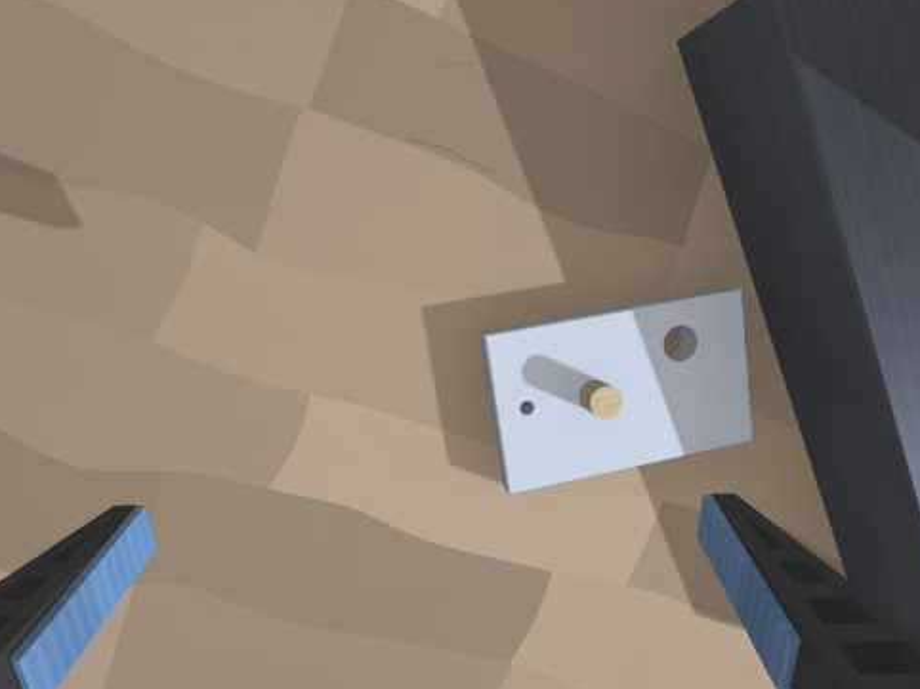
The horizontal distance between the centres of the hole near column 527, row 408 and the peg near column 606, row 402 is 19 millimeters.
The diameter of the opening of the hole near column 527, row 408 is 4 millimeters.
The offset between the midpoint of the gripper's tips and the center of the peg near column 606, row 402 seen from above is 53 millimeters.
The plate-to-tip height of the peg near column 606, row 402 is 9 millimeters.
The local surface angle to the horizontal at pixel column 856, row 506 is 90 deg.
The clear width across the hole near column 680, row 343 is 10 millimeters.
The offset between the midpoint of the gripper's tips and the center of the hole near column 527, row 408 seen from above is 34 millimeters.
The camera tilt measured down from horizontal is 78 deg.
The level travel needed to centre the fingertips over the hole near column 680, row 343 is 81 millimeters.
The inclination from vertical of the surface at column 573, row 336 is 90 deg.
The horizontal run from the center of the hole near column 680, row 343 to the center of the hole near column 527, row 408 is 47 millimeters.
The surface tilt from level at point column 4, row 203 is 0 deg.
